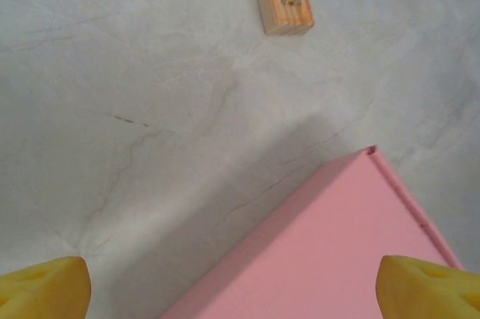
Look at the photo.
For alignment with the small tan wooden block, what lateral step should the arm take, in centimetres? right by 3
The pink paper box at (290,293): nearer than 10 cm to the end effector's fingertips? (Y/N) Y
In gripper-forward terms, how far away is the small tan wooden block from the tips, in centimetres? 16
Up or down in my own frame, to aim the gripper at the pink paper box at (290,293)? down
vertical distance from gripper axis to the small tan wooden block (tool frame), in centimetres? up by 6
